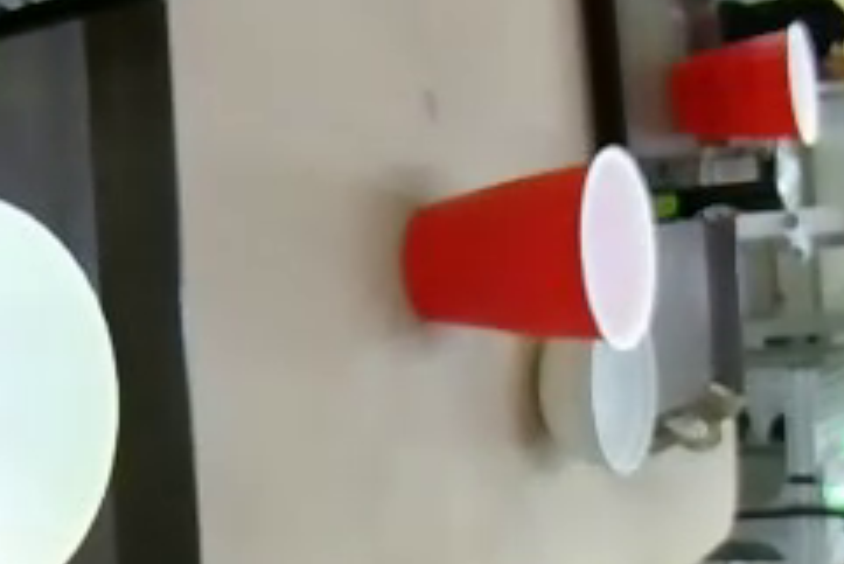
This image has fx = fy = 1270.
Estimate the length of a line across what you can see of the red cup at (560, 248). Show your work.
Physical size ≈ 13.0 cm
Opposite edges: (404, 248), (653, 248)
Apparent size = 653 - 404 = 249 px
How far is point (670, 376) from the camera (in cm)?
98.2
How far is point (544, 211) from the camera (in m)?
0.60
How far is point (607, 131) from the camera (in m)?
0.92
